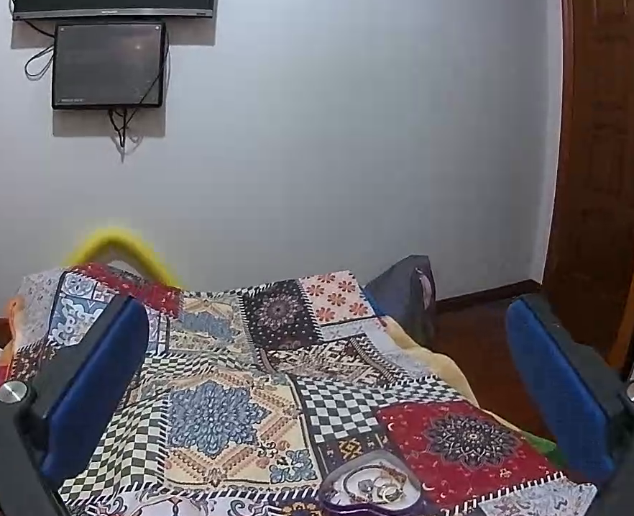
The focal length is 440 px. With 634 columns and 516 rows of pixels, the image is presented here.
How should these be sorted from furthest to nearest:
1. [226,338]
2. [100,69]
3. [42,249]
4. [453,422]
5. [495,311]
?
[495,311] → [42,249] → [100,69] → [226,338] → [453,422]

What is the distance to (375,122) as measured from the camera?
168.5cm

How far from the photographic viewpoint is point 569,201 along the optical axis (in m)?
1.973

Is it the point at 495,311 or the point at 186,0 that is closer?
the point at 186,0

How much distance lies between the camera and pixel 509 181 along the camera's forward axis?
2.032 m

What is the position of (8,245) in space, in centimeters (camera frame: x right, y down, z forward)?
(-113.9, 1.1, 135.6)

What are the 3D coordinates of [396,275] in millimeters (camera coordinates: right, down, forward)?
(313, 72, 1737)

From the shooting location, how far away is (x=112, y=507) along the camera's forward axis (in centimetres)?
36.1

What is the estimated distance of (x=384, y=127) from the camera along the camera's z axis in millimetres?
1705

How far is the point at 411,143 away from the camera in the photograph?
1.772 meters

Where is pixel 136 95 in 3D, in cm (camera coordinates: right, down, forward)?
(-60.3, -51.3, 129.8)

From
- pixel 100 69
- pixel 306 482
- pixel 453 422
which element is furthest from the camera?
pixel 100 69

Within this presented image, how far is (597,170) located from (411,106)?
0.983 m

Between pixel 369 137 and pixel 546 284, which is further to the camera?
pixel 546 284

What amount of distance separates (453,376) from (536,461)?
1.045 feet

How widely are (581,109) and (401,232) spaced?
43.38 inches

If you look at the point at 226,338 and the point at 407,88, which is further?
the point at 407,88

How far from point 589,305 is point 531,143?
88.4 centimetres

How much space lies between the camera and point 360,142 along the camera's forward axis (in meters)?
1.691

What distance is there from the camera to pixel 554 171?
2.043 meters

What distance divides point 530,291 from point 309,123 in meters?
1.576

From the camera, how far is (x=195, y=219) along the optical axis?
1572mm

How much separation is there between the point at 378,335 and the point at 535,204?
1.691 m
